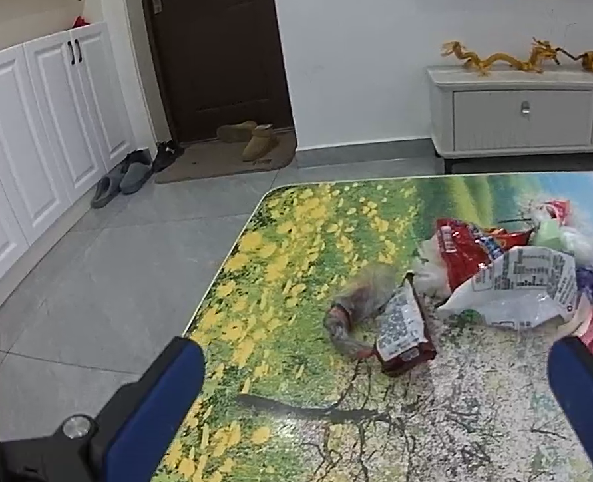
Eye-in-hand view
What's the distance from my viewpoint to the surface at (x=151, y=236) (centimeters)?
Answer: 160.4 centimeters
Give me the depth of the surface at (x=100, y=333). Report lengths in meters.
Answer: 1.157 meters
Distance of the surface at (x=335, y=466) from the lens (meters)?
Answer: 0.251 meters
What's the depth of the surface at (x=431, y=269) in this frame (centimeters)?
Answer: 35.0 centimeters
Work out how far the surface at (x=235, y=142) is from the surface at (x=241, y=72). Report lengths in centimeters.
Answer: 41.7 centimeters
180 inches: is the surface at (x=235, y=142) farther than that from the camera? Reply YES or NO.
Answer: NO
